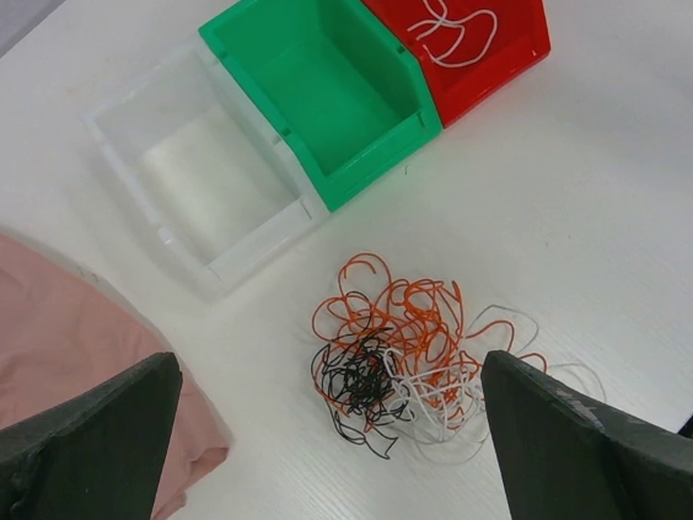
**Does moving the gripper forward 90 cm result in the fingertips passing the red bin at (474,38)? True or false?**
True.

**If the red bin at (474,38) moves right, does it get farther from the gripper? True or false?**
True.

